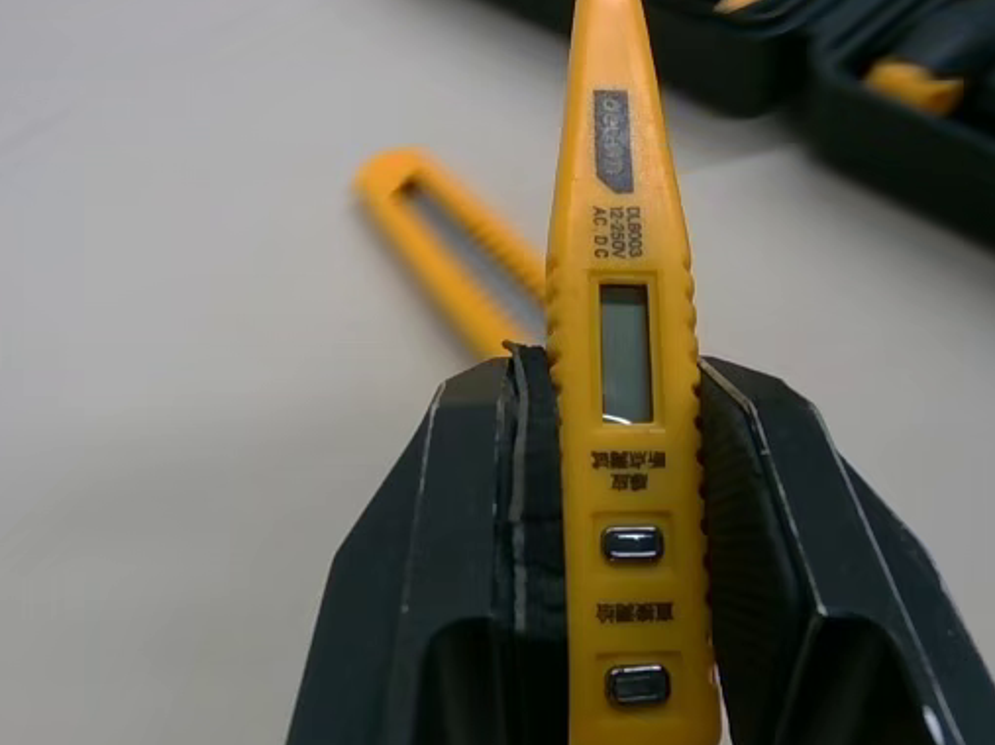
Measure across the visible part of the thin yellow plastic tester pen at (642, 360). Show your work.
Real size ~ 1.5 cm
Endpoints: (553, 366), (696, 358)
Size in pixels = sqrt((696 - 553)**2 + (366 - 358)**2) = 143 px
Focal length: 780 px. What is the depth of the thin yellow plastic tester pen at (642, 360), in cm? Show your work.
Depth = focal length * real size / size in pixels = 780 * 1.5 / 143 = 8.2 cm
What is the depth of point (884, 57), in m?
0.22
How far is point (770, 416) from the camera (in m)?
0.07
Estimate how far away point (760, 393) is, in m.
0.07
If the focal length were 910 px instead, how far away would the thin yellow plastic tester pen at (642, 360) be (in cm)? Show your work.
Depth = focal length * real size / size in pixels = 910 * 1.5 / 143 = 9.5 cm
